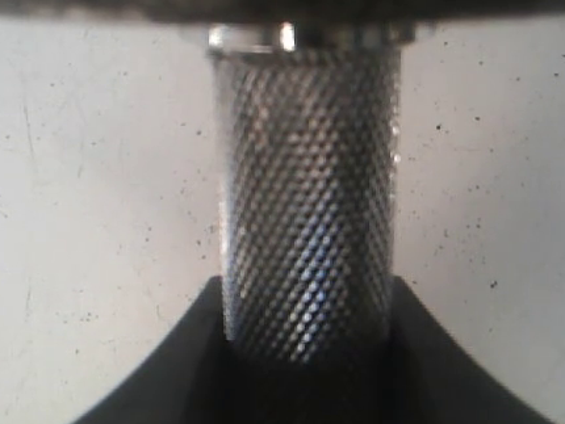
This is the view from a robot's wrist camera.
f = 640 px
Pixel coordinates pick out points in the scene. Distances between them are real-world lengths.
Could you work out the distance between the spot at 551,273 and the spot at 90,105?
12.7 centimeters.
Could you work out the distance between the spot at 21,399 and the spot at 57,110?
7.4 centimeters.
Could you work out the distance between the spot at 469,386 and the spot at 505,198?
9.7 centimeters.
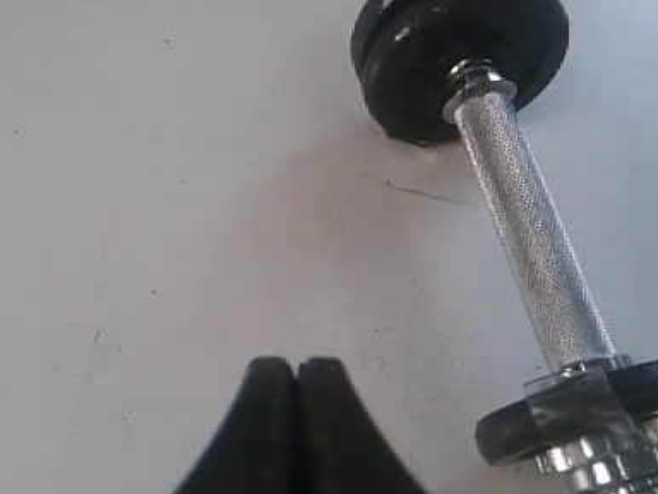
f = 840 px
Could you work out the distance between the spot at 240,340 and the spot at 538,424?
13.2 centimeters.
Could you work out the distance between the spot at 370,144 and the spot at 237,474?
32.3 centimeters.
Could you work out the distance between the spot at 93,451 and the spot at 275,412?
25.0 centimeters.
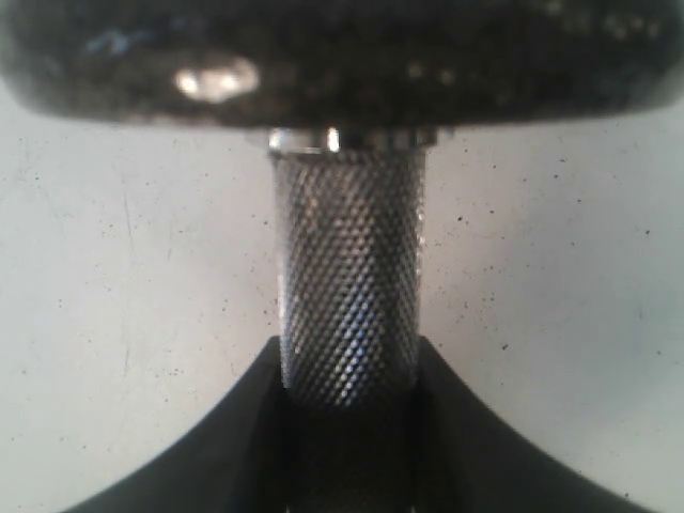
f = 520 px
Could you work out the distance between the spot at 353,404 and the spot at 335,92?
5.1 centimeters.
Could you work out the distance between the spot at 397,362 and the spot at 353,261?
2.0 centimeters.
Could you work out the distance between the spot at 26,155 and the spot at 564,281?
17.5 centimeters.
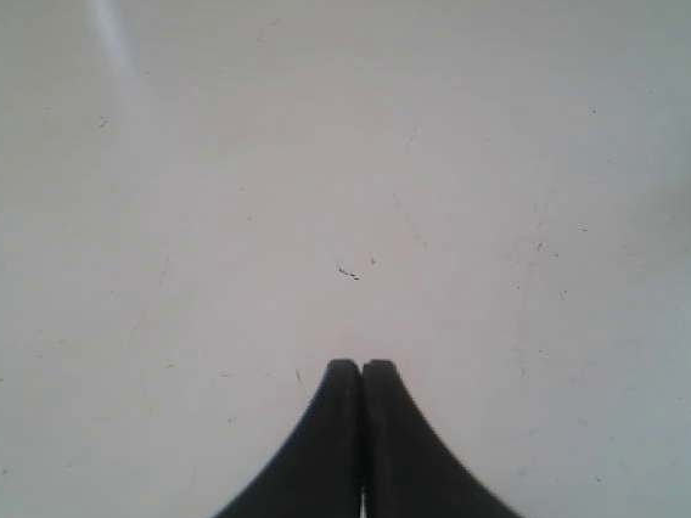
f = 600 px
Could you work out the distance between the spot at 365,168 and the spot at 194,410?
19.2 centimeters.
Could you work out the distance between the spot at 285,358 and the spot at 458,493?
20.4 centimeters.
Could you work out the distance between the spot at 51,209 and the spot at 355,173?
18.3 centimeters.
